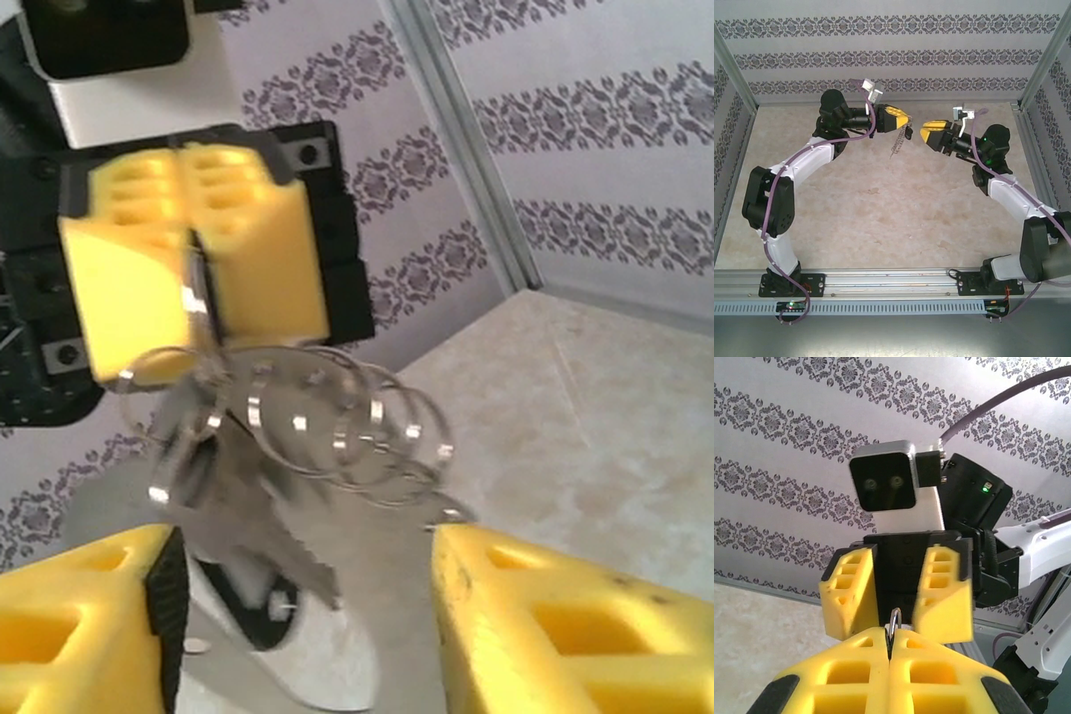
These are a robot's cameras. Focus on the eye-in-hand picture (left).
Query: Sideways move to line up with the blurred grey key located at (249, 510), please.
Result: Left by 0.9 centimetres.
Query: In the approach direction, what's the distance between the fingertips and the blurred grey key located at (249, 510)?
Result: 1.8 centimetres.
